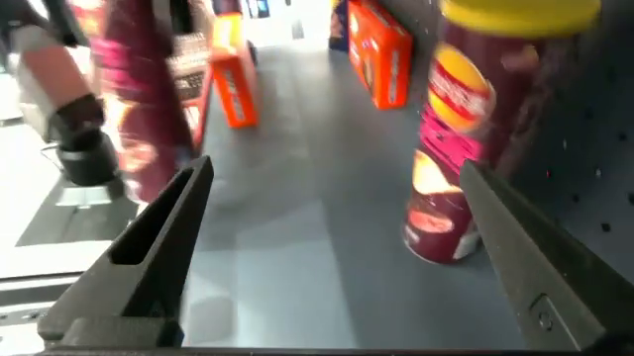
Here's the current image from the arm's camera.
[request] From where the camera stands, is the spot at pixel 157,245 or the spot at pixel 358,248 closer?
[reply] the spot at pixel 157,245
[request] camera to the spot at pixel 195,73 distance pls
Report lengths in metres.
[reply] 0.712 metres
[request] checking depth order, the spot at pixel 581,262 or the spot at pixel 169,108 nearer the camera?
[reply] the spot at pixel 581,262
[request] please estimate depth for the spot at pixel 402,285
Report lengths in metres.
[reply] 0.290 metres
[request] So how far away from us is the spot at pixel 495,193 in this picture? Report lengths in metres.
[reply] 0.099 metres
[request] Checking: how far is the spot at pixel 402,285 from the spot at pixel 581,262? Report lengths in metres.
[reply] 0.228 metres
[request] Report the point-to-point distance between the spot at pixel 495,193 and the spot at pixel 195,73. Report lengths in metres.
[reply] 0.728 metres
